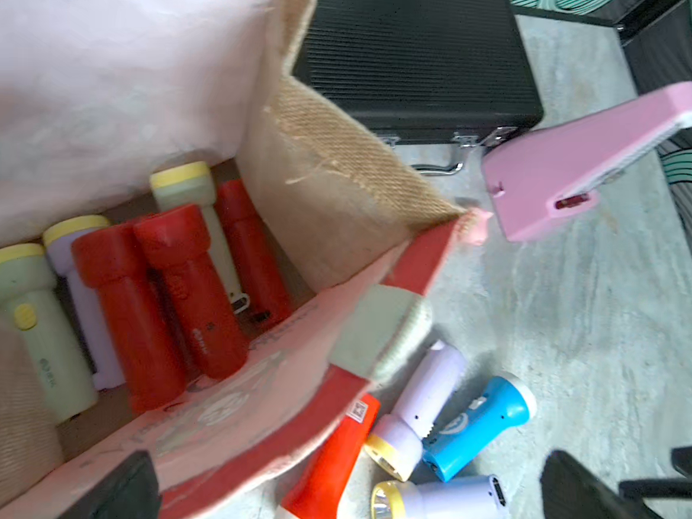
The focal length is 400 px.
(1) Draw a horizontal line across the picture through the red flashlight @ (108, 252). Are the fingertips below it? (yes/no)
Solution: Yes.
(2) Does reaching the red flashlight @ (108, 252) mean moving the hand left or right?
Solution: That's left.
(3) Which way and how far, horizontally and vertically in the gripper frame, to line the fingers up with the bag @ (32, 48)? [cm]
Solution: Move the gripper 15.3cm left and 7.8cm up.
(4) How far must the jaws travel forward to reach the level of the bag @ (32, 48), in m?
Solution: Close to 0.149m.
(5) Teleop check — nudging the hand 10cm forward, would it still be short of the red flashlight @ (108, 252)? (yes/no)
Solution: yes
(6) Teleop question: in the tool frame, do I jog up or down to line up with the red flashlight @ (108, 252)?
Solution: You'd move down.
